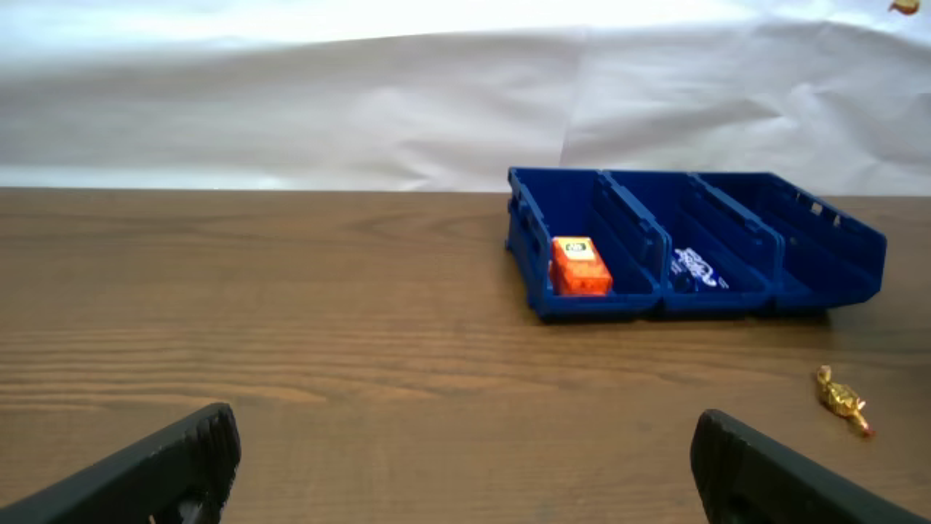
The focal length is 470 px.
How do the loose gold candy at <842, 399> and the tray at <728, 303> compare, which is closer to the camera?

loose gold candy

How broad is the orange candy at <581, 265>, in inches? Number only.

1.8

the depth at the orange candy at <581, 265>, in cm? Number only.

39.8

